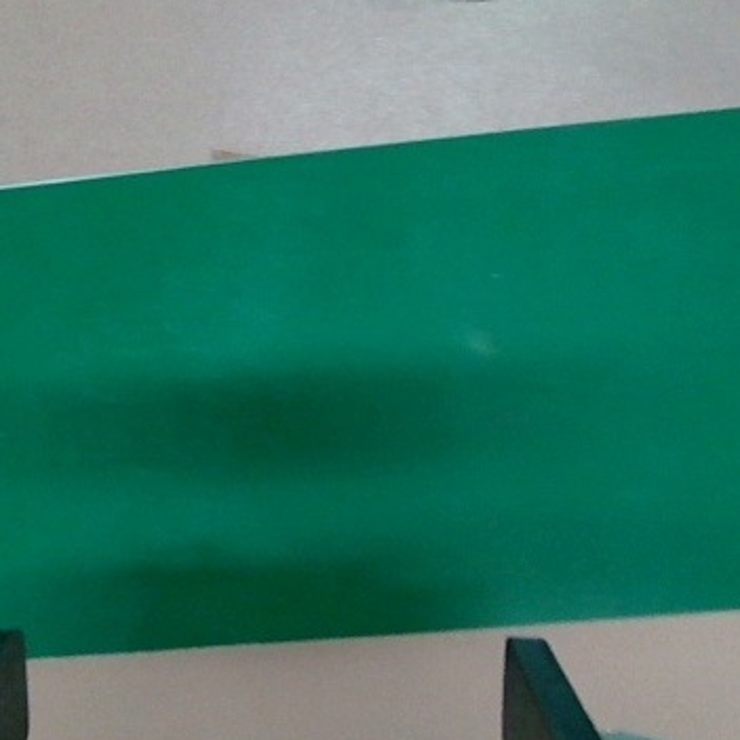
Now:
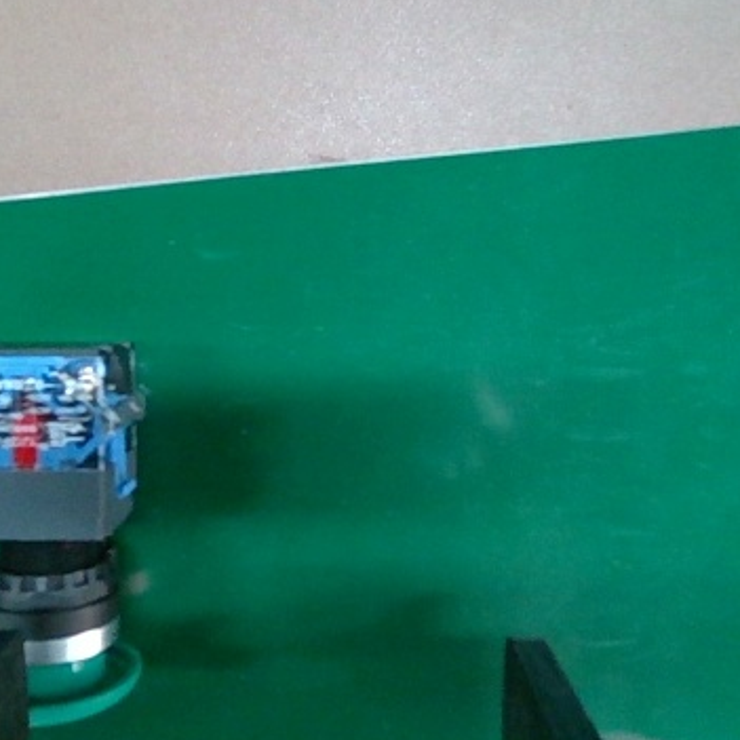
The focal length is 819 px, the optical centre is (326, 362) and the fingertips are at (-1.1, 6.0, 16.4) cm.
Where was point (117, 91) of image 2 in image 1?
[56, 100]
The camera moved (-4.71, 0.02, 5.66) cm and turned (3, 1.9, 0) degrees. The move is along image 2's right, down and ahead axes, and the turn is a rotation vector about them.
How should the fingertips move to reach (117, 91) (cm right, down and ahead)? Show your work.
In image 1: (56, 100)
Lens distortion: small
Corrected for the turn = (56, 100) rotated by (-3, -1.9, 0) degrees = (30, 144)
Disparity in x = 30 − 117 = -87 px
Pixels from centre = 30 − 326 = -296 px
Depth = (focal length × move right − pixels from centre × move ahead) / disparity = (819 × (-4.71) − (-296) × 5.66) / (-87) = (-3857.49 − (-1675.36)) / (-87) = -2182.13 / (-87) = 25.1 cm
Right of the camera = (x − centre x) × depth / focal length = (117 − 326) × 25.1 / 819 = -6.4 cm
Down from the camera = (y − centre y) × depth / focal length = (91 − 362) × 25.1 / 819 = -8.3 cm
Offset = (right, down, depth) − fingertips = (-6.4, -8.3, 25.1) − (-1.1, 6.0, 16.4) = (-5.3, -14.3, 8.7) cm
Would the fingertips close on that exact spot? no
